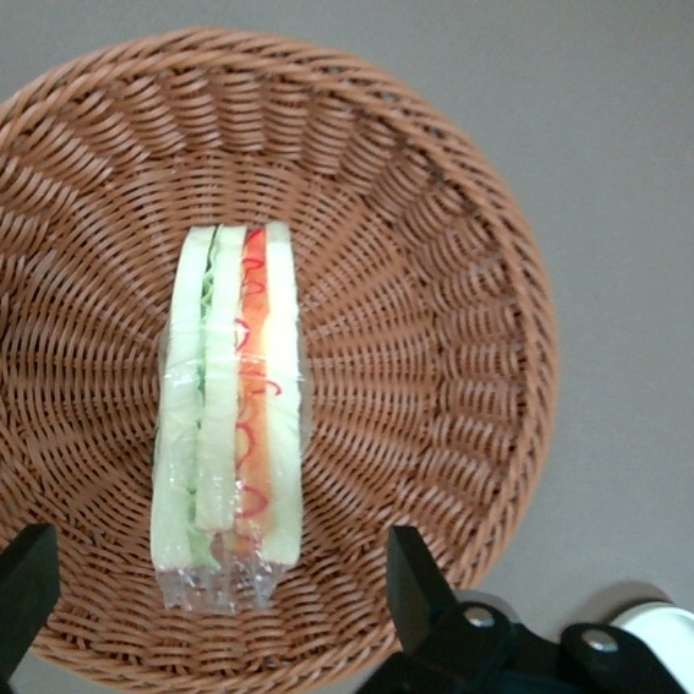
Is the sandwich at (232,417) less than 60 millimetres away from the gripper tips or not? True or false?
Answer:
True
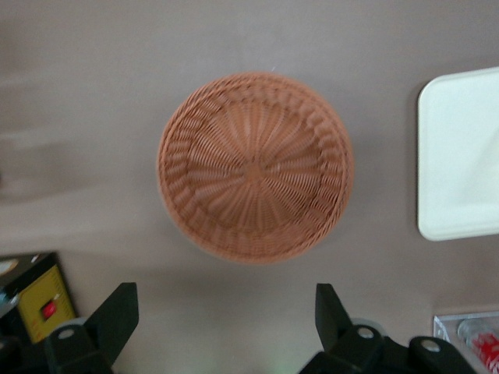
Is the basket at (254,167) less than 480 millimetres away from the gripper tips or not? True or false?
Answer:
True
